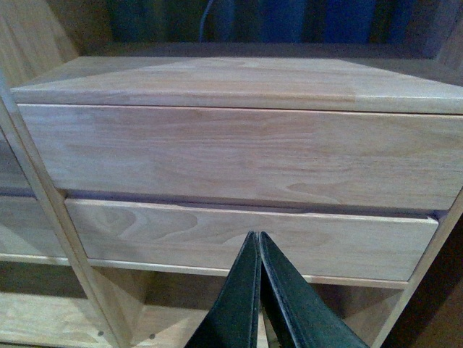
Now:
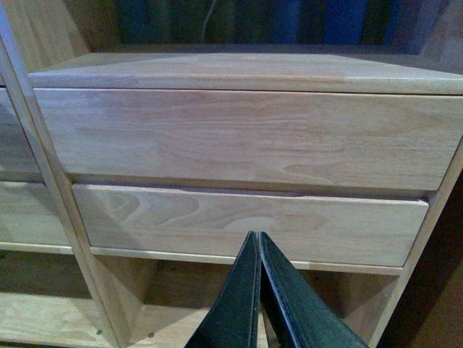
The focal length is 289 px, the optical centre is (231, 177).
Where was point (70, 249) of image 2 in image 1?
[66, 260]
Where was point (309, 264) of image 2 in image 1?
[312, 277]
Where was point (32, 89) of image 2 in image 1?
[16, 105]
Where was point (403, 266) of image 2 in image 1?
[408, 280]
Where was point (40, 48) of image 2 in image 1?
[24, 59]
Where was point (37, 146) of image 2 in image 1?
[25, 162]
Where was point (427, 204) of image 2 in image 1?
[436, 223]
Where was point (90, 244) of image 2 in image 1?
[86, 256]
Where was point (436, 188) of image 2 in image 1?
[448, 208]
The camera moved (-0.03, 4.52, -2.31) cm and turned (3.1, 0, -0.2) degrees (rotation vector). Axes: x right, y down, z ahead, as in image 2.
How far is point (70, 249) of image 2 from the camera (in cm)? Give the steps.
In image 1: (66, 260)
Lens distortion: small
With the camera's turn undone = (66, 260) rotated by (-3.1, 0, 0.2) degrees = (63, 277)
Parallax in y = 277 − 249 = 28 px
Pixels from centre = 277 − 177 = 100 px
Depth = (focal length × move down − pixels from centre × move ahead) / parallax = (289 × 4.52 − 100 × (-2.31)) / 28 = (1306.28 − (-231)) / 28 = 1537.28 / 28 = 54.9 cm
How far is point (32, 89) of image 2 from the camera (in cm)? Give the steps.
In image 1: (16, 105)
Lens distortion: small
With the camera's turn undone = (16, 105) rotated by (-3.1, 0, 0.2) degrees = (19, 121)
Parallax in y = 121 − 89 = 32 px
Pixels from centre = 121 − 177 = -56 px
Depth = (focal length × move down − pixels from centre × move ahead) / parallax = (289 × 4.52 − (-56) × (-2.31)) / 32 = (1306.28 − 129.36) / 32 = 1176.92 / 32 = 36.8 cm
